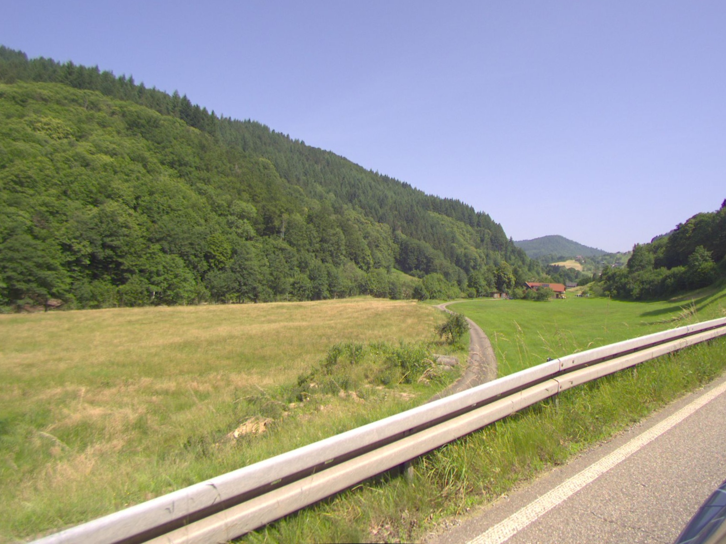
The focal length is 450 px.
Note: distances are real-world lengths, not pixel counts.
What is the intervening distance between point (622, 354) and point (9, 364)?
5448 centimetres

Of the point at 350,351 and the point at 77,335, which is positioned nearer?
the point at 350,351

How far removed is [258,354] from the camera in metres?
49.3

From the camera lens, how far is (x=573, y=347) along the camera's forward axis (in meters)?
51.3

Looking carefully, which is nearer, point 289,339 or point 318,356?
point 318,356

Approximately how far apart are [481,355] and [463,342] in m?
15.2

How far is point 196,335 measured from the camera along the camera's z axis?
58829mm

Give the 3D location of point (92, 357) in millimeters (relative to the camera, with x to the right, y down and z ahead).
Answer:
(-25211, 7638, 42455)

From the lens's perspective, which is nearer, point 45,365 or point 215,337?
point 45,365

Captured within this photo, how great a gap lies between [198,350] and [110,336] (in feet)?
69.7

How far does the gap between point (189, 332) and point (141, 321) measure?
1725cm

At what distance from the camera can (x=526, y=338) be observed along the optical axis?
68940 mm

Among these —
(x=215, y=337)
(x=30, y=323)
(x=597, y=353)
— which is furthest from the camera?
(x=30, y=323)

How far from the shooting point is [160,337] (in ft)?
200

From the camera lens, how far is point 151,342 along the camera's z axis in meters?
54.3

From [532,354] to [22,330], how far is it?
6620 centimetres

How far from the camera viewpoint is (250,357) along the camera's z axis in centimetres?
4787

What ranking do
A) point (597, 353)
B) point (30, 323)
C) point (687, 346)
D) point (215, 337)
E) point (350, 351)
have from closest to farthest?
point (687, 346), point (350, 351), point (597, 353), point (215, 337), point (30, 323)

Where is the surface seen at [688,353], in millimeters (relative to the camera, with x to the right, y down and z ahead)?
(4936, 1185, 6776)

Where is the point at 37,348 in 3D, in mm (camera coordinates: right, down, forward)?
(-36516, 8263, 51150)

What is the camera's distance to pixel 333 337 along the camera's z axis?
6358 centimetres

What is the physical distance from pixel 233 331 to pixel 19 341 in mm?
24602

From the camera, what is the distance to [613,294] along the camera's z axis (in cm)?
514
